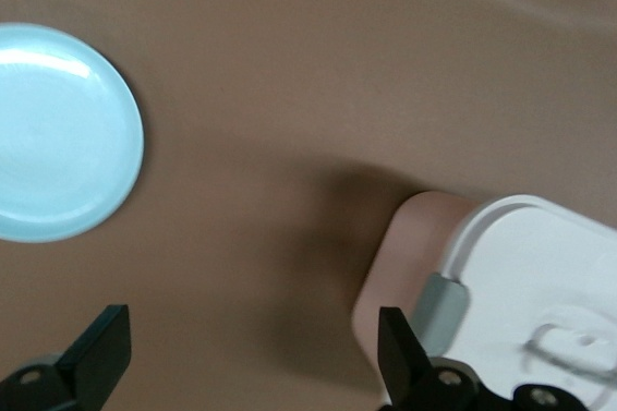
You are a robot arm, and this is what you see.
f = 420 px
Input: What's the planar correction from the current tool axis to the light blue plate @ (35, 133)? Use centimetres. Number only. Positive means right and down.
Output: (-20.9, -7.6)
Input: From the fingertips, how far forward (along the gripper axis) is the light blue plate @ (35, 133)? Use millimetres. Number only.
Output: 217
